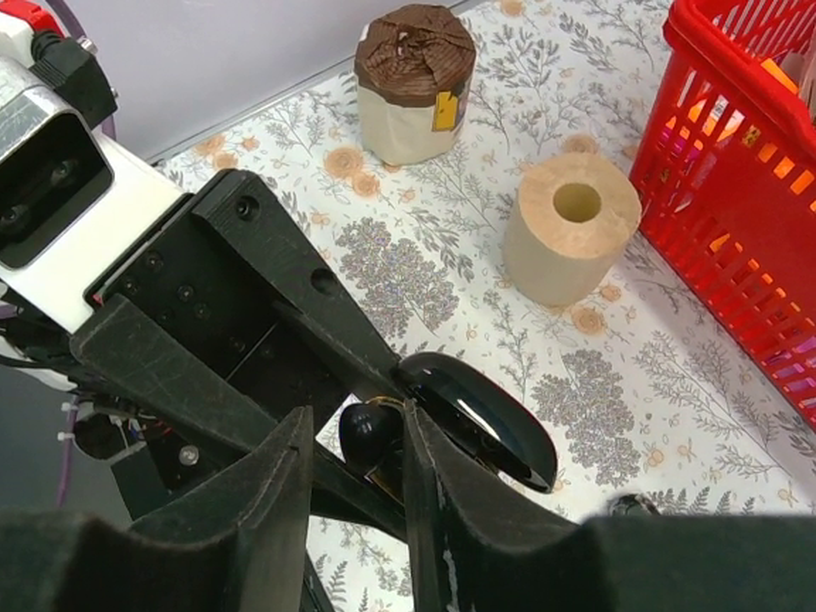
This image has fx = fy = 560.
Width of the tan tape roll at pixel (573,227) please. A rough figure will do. The tan tape roll at pixel (573,227): about 102 mm.
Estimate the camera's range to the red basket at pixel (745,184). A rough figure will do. I'd say 408 mm.
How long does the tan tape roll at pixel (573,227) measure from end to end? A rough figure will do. Maybe 143 mm.
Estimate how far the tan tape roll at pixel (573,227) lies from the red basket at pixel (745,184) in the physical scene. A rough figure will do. Around 124 mm, point to point.
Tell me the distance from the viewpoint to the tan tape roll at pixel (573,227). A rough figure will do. 470 mm from the camera.
